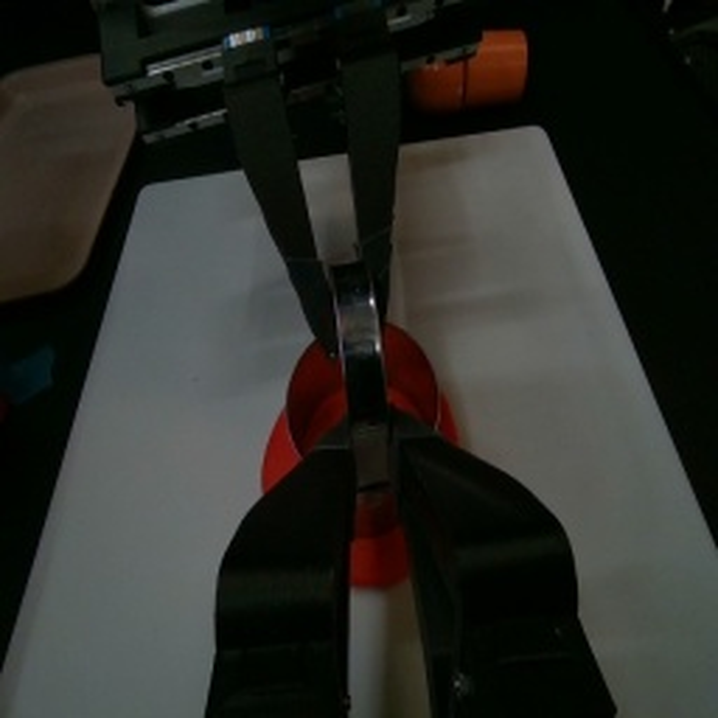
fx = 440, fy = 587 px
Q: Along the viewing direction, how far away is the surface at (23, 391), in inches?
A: Around 8.7 in.
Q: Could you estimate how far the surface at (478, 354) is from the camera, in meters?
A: The depth is 0.202 m.
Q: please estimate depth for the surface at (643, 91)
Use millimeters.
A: About 285 mm from the camera.
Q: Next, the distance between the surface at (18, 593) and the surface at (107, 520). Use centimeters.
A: approx 3.8 cm
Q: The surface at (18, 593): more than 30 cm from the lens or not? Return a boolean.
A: false
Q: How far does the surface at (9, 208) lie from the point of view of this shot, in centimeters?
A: Depth: 29.3 cm.
